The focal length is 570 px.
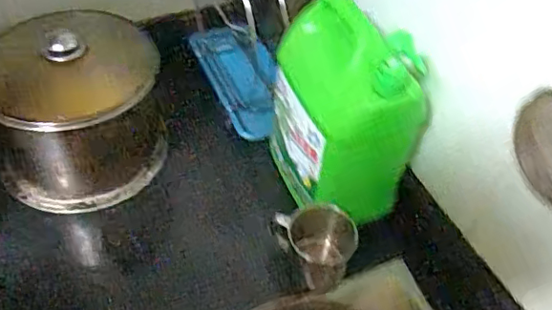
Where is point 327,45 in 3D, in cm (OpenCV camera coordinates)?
(6.2, -13.4, 68.9)

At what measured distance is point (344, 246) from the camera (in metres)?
0.755

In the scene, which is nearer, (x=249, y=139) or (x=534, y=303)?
(x=534, y=303)

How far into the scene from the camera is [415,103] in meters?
0.623

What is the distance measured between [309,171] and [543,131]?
0.291 m

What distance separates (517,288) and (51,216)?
598 mm

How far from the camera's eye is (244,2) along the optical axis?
2.455 ft

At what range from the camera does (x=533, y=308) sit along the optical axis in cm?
62.6

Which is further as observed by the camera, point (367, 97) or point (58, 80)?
point (58, 80)

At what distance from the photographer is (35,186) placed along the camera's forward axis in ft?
2.488

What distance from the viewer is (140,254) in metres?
0.837

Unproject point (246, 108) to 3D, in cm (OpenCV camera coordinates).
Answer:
(-4.5, -7.3, 88.0)

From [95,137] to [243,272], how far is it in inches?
12.18

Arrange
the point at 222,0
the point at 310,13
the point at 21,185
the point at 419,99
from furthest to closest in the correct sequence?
the point at 222,0
the point at 21,185
the point at 310,13
the point at 419,99

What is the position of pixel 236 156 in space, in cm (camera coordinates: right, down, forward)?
(-6.0, 0.2, 85.6)

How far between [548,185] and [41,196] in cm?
61.4

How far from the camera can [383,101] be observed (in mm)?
612

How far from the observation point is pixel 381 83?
605 mm

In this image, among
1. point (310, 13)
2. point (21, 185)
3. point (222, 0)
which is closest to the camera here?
point (310, 13)

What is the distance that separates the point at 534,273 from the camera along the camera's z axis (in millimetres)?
627

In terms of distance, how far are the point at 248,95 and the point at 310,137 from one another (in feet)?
0.818

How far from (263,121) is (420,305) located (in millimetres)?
349

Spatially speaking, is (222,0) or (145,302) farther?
(222,0)
